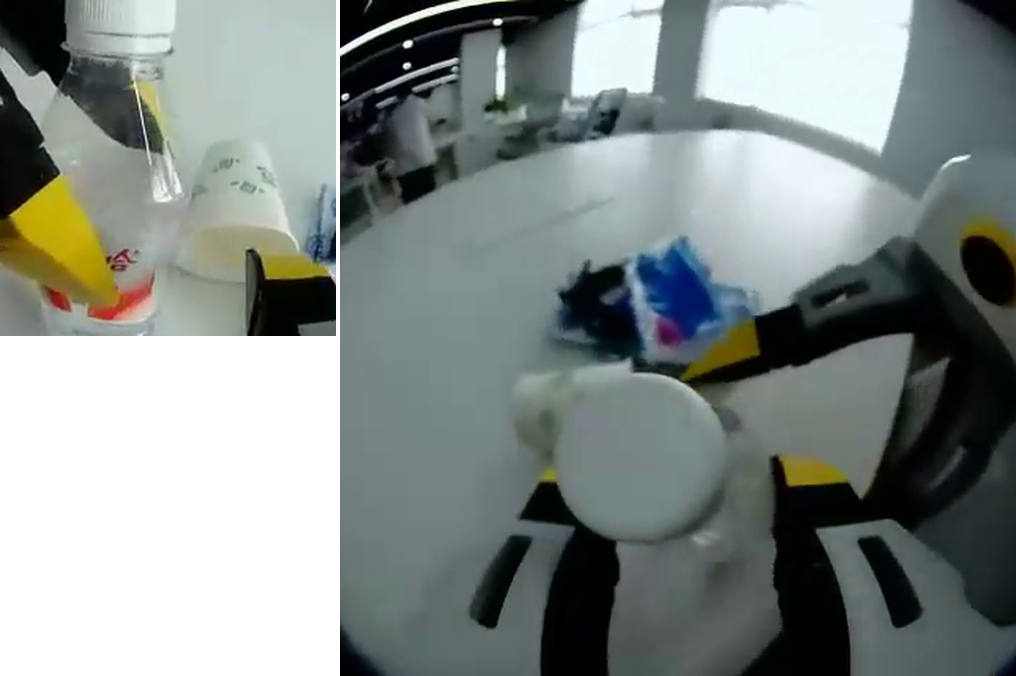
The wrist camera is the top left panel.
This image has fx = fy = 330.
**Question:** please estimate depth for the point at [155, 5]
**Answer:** around 78 mm

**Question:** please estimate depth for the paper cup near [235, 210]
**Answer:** around 183 mm

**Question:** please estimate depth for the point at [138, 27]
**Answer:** around 78 mm

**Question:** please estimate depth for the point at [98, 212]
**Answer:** around 88 mm

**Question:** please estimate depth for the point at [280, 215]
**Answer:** around 186 mm

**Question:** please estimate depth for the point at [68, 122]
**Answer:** around 87 mm

